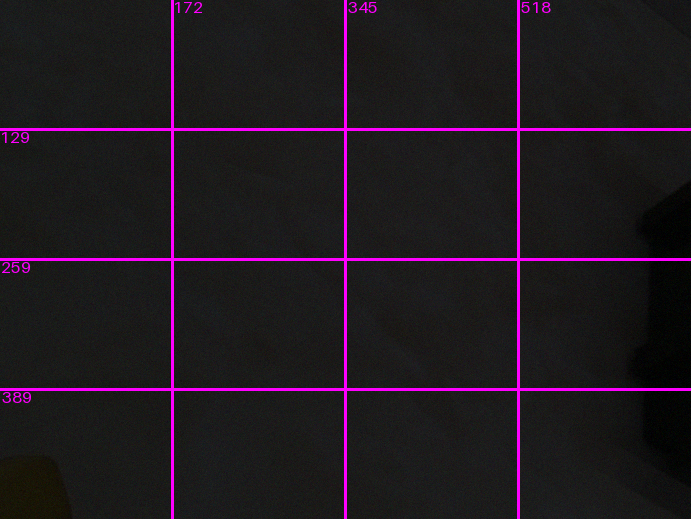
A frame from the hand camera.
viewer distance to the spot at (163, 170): 23.1 centimeters
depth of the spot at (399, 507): 20.7 centimeters
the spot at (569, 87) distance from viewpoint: 38.5 centimeters
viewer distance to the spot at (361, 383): 22.3 centimeters
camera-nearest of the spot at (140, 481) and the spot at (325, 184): the spot at (140, 481)
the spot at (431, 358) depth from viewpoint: 24.1 centimeters
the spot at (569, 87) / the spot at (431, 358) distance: 22.1 centimeters
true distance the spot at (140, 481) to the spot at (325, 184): 12.6 centimeters
